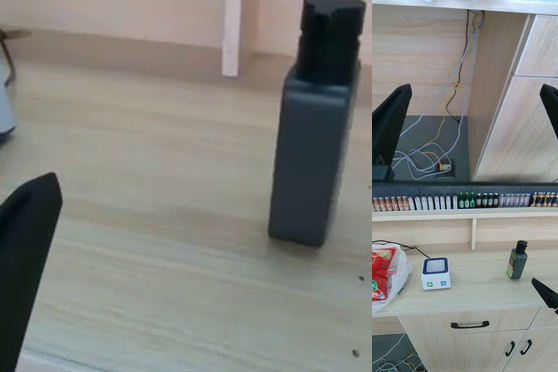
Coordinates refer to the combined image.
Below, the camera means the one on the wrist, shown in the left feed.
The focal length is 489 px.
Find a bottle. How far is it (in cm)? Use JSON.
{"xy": [317, 127], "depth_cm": 24.4}
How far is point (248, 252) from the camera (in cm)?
27.8
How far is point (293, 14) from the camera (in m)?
0.54
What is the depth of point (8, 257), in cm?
9.0
